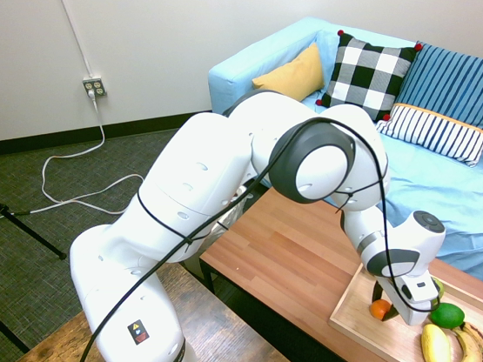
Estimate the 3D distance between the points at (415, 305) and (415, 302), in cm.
1.3
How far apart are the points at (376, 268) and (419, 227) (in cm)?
11.7
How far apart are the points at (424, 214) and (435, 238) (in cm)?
5.3
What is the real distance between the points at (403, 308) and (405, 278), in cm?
9.1
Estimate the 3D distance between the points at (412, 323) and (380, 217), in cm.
25.4
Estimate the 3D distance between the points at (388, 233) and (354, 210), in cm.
18.6
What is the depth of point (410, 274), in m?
0.757
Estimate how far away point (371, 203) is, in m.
0.546
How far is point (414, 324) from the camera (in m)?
0.776
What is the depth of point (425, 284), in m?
0.755
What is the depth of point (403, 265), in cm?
69.2
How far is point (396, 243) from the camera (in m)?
0.685
